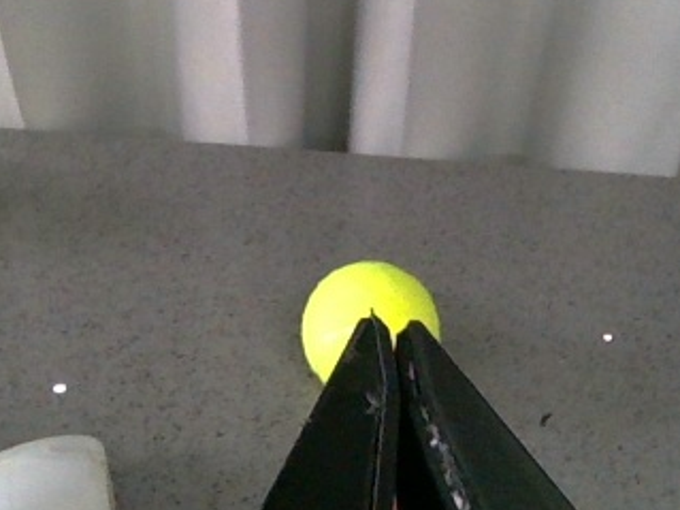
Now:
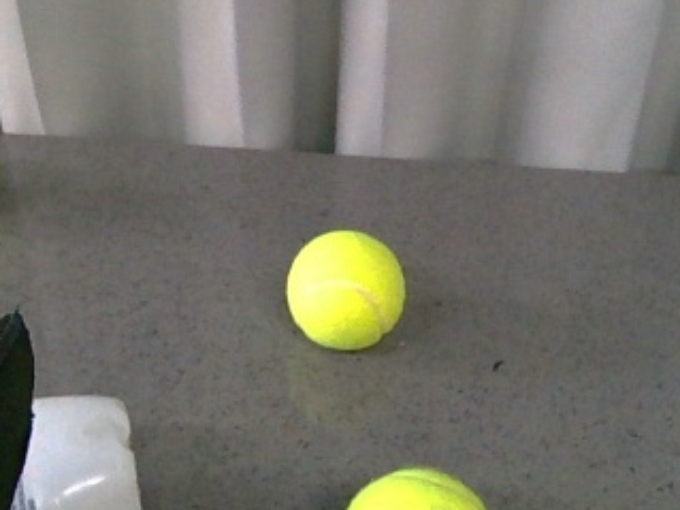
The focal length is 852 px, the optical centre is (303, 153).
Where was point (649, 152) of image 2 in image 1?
out of view
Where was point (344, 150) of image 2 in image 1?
[360, 147]
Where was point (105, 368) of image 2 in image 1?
[89, 422]
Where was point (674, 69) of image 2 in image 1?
out of view
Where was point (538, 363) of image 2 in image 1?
[591, 416]
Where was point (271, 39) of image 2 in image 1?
[280, 25]
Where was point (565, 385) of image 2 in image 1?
[625, 444]
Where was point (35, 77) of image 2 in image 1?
[12, 67]
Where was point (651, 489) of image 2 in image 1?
out of view
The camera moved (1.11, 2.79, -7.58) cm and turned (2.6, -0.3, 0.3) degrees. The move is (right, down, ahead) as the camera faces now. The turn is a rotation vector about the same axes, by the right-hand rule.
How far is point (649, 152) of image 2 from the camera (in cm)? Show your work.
In image 1: out of view, so can't triangulate
Estimated depth ≈ 71.2 cm
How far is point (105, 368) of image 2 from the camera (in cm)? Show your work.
In image 1: (89, 422)
Lens distortion: small
Corrected for the turn = (89, 422) rotated by (-2.6, 0.3, -0.3) degrees = (92, 466)
Shift in y = 466 − 368 = 98 px
Pixels from centre = 466 − 153 = 313 px
Depth = (focal length × move down − pixels from centre × move ahead) ÷ shift = (852 × 2.79 − 313 × (-7.58)) ÷ 98 = (2377.08 − (-2372.54)) ÷ 98 = 4749.62 ÷ 98 = 48.5 cm
